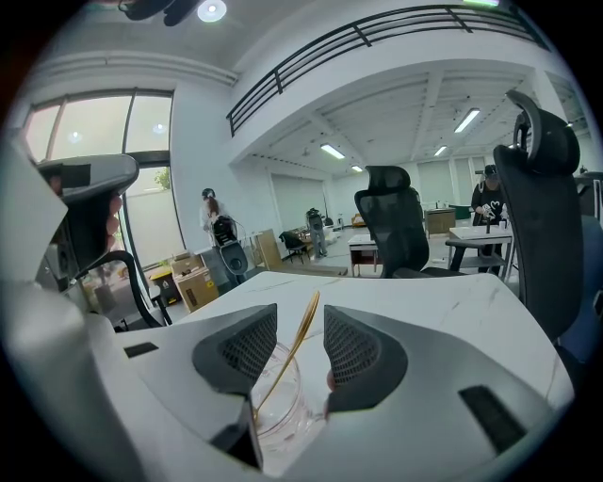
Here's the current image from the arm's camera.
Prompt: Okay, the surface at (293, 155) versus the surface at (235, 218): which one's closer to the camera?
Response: surface at (235, 218)

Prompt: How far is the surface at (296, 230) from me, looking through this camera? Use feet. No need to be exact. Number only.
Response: 14

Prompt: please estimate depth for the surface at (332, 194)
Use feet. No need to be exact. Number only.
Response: 20

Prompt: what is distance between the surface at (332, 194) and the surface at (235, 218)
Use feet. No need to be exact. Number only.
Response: 15

